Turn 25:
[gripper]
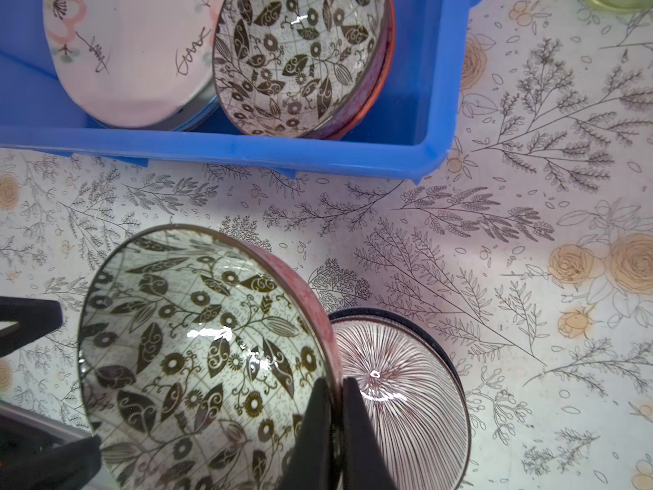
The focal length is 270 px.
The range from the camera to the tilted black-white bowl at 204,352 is 0.151 meters.
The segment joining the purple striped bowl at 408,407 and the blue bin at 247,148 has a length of 0.191 meters.
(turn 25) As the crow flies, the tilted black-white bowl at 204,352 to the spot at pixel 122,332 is 0.039 meters.
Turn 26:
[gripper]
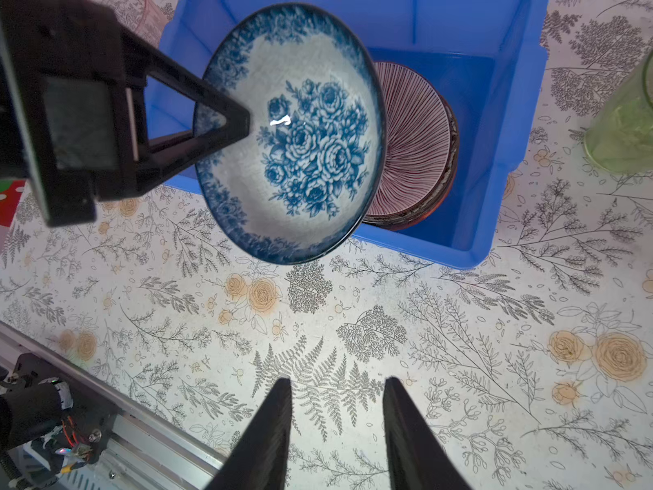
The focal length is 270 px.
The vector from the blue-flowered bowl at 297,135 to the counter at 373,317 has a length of 0.202 meters.
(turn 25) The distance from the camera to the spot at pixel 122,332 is 0.128 meters.
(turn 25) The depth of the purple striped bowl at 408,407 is 0.195 meters.
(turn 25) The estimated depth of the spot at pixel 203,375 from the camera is 0.150 meters.
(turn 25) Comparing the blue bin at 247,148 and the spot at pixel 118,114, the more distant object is the spot at pixel 118,114.
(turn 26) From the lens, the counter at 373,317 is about 0.305 meters away.
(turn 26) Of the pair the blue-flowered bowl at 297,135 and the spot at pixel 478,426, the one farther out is the spot at pixel 478,426.
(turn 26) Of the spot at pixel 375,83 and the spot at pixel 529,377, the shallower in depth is the spot at pixel 375,83.
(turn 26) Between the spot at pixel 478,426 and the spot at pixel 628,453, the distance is 0.117 meters.
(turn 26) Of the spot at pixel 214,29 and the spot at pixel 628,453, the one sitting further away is the spot at pixel 214,29.
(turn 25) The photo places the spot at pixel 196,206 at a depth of 0.269 meters.
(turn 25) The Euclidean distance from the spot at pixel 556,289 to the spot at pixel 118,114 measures 0.366 meters.
